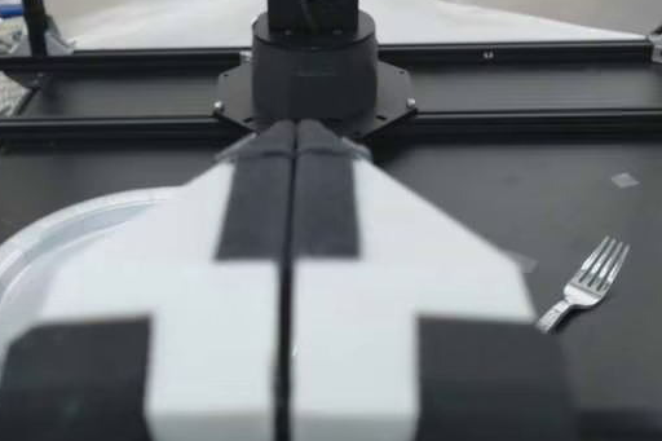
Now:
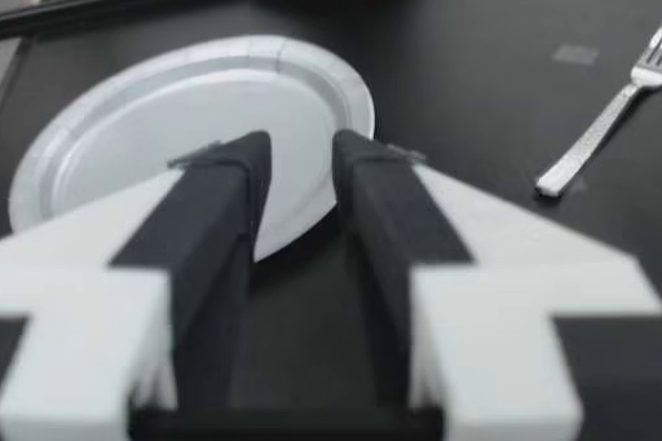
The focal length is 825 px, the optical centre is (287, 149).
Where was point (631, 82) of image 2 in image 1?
[563, 298]
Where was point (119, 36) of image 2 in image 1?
[87, 164]
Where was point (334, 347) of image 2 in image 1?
out of view
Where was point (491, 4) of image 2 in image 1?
[444, 198]
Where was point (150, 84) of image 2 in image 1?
[111, 218]
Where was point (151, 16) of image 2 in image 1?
[121, 149]
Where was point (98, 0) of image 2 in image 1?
[73, 125]
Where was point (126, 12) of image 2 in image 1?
[97, 140]
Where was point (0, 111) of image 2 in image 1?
out of view
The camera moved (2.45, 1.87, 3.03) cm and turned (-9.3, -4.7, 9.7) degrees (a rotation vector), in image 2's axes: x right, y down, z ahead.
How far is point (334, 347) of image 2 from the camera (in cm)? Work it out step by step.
Same point in image 1: out of view, so can't triangulate
Depth by eye ~ 45.2 cm
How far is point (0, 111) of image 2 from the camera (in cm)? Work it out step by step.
Same point in image 1: out of view, so can't triangulate
Depth by eye ~ 74.9 cm
